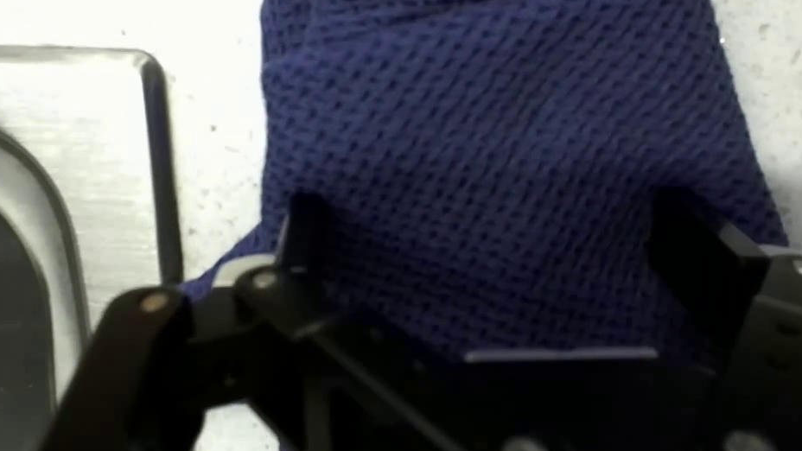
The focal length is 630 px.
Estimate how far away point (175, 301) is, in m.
0.11
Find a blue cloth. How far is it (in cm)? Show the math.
Location: (499, 90)
Edges: (264, 61), (747, 134)
Size in pixels = √((747 - 264)² + (134 - 61)²) = 488 px
True size ≈ 11.4 cm
Depth = focal length · true size / size in pixels = 630 · 11.4 / 488 = 14.7 cm
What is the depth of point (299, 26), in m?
0.16
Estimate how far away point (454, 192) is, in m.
0.14
